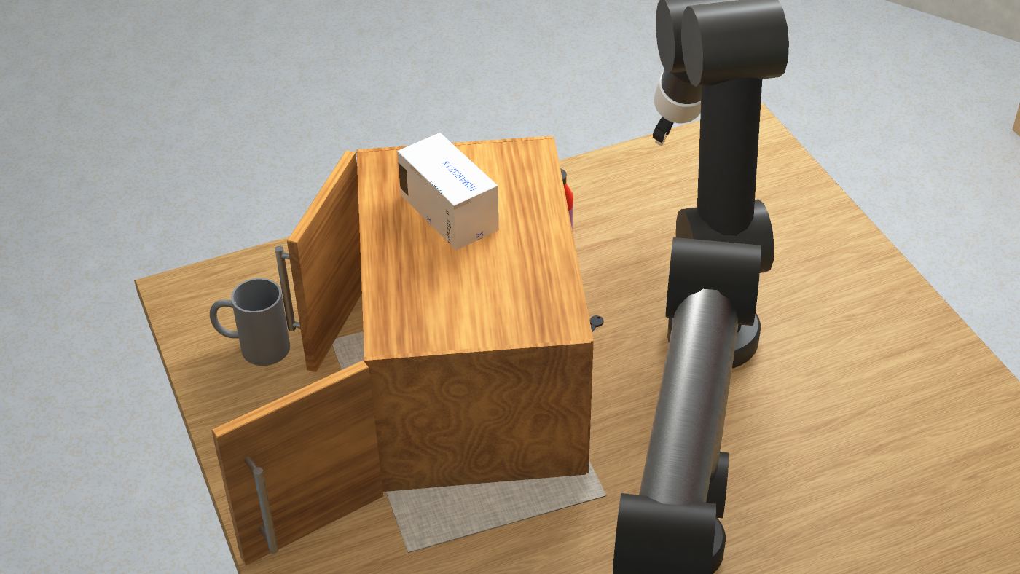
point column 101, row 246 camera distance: 3.47 metres
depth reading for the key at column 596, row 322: 2.11 metres
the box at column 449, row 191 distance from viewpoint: 1.83 metres
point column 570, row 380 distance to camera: 1.79 metres
